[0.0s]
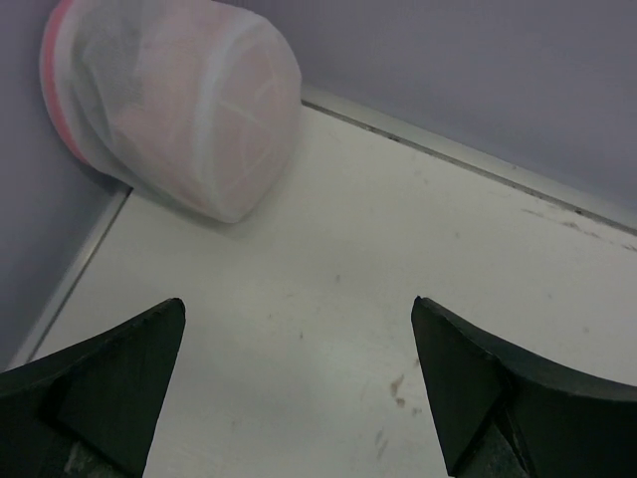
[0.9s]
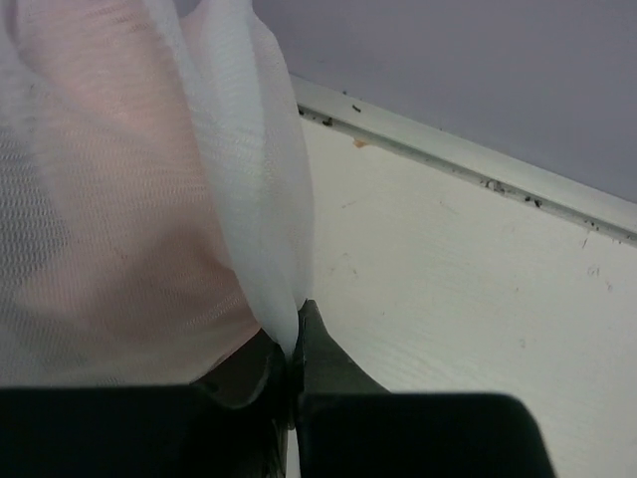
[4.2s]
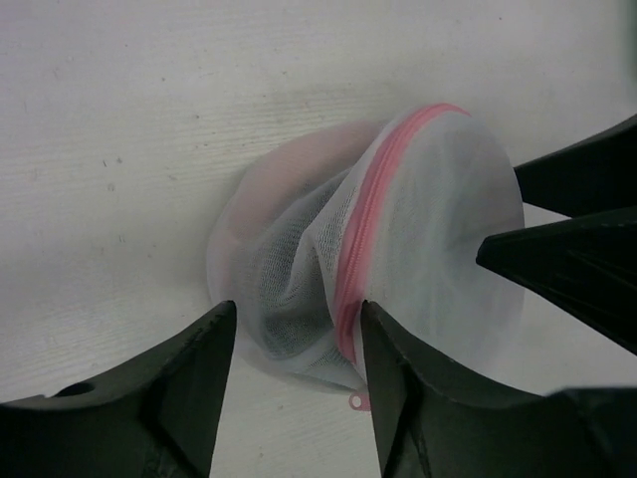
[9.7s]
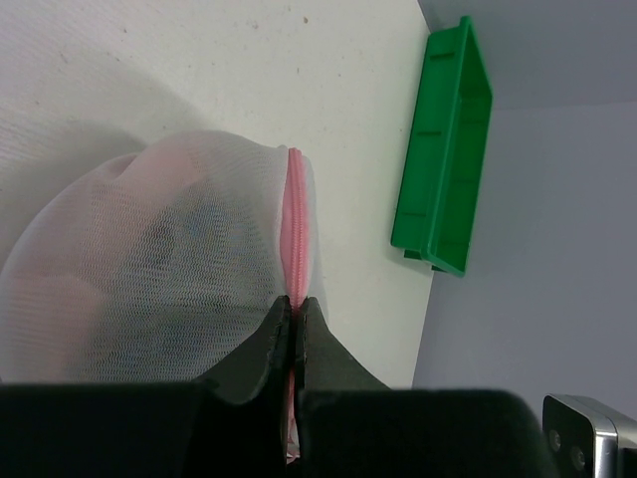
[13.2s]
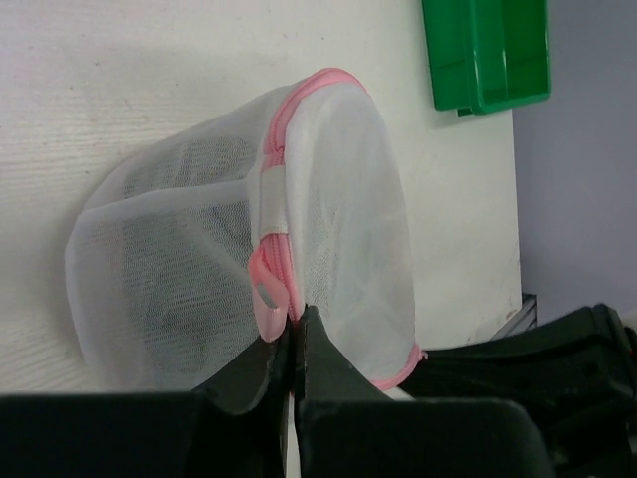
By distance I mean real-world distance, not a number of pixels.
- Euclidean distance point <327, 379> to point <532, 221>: 72.7 centimetres.
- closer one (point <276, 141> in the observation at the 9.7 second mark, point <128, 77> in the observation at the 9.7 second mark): Point <128, 77> in the observation at the 9.7 second mark.
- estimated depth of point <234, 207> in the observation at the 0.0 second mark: 33.5 centimetres.
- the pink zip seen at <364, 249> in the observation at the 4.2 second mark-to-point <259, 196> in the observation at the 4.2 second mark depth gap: 10.4 centimetres.
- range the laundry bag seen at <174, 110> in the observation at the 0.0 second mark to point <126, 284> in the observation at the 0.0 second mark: 17.6 centimetres.
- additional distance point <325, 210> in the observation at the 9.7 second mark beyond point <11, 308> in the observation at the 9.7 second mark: 25.1 centimetres.
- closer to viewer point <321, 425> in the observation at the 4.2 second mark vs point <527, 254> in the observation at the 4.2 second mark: Point <527, 254> in the observation at the 4.2 second mark.
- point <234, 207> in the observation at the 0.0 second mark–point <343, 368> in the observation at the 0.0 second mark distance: 17.3 centimetres.
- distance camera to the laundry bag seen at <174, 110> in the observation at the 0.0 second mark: 27.3 centimetres.
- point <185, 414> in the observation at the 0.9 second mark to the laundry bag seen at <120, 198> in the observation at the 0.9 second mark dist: 19.9 centimetres.
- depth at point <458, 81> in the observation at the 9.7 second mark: 55.3 centimetres.
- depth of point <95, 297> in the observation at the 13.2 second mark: 20.3 centimetres.
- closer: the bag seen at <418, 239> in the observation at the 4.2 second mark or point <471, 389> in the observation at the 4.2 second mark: Point <471, 389> in the observation at the 4.2 second mark.
